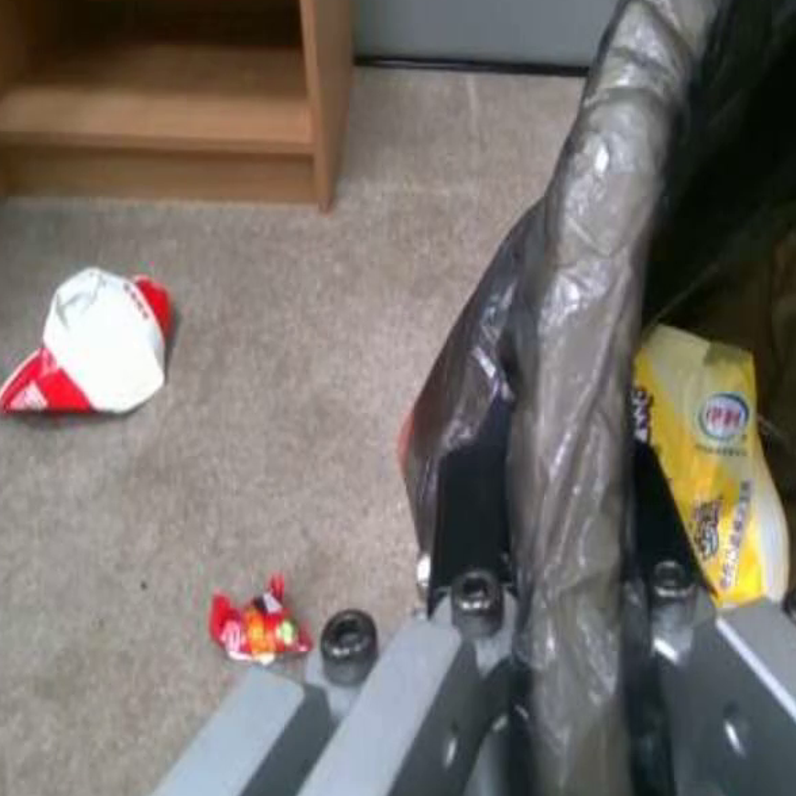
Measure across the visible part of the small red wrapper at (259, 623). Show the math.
Physical span ≈ 5.3 cm
Opposite edges: (211, 638), (292, 614)
Span in the image = √((292 - 211)² + (638 - 614)²) = 84 px
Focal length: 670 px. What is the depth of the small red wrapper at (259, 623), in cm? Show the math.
Distance = focal length · physical span / span in the image = 670 · 5.3 / 84 = 42.3 cm
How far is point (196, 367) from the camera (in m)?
0.577
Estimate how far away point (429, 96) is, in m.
0.901
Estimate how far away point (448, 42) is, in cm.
94.4
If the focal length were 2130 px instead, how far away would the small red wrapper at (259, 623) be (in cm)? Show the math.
Distance = focal length · physical span / span in the image = 2130 · 5.3 / 84 = 134.4 cm
